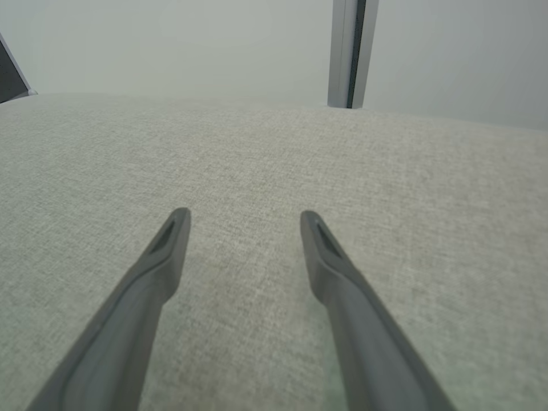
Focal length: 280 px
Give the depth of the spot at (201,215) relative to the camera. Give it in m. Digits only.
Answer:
0.138
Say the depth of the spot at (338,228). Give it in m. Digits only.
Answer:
0.128
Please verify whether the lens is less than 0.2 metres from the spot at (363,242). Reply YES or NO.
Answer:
YES.
